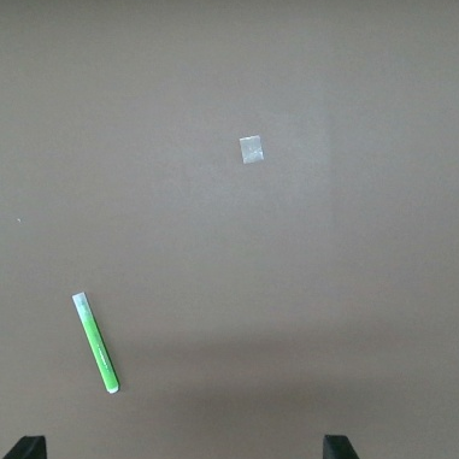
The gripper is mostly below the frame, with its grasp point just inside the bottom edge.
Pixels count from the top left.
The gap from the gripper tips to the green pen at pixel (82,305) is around 44.2 centimetres.
